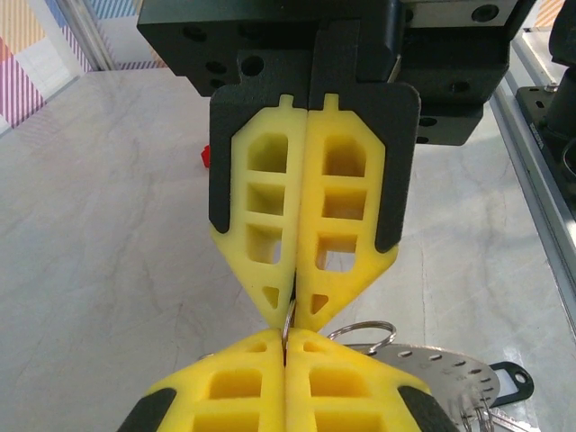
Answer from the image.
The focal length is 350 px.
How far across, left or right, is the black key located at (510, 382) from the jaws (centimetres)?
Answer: Right by 13.7 centimetres.
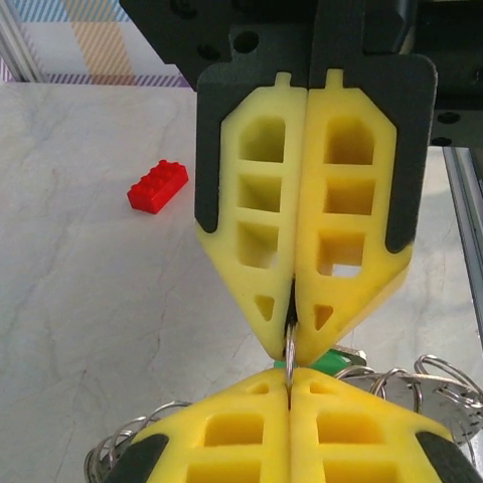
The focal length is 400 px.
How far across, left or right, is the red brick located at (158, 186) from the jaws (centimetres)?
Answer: Left by 13.2 centimetres.
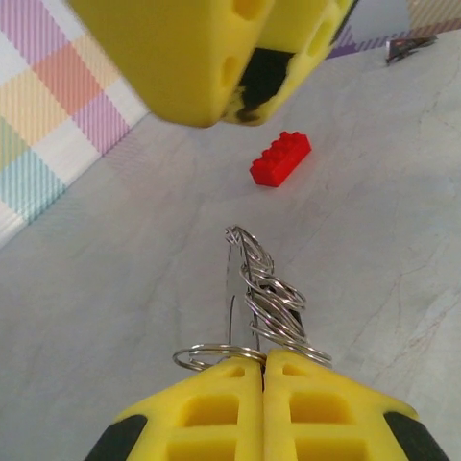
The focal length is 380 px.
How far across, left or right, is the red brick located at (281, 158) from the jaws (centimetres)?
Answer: Right by 2.1 centimetres.
